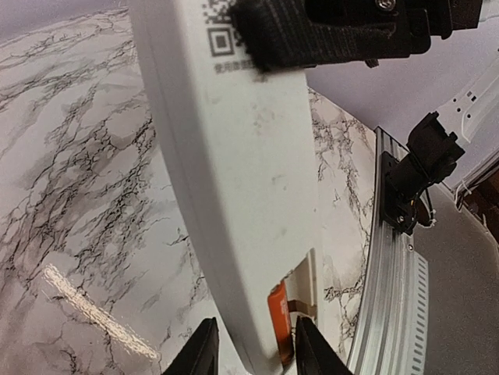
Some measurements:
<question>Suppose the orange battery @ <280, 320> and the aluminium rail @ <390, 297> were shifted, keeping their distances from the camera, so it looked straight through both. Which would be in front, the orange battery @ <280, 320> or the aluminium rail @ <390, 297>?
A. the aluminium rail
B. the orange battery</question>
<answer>B. the orange battery</answer>
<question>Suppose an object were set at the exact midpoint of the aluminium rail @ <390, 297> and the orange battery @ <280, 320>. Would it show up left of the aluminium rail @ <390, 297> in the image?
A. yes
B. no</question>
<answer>A. yes</answer>
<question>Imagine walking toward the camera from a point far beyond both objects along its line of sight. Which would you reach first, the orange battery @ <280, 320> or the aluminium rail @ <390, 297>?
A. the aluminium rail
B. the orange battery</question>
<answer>A. the aluminium rail</answer>
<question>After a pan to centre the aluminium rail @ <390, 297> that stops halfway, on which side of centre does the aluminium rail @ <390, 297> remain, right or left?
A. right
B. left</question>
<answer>A. right</answer>
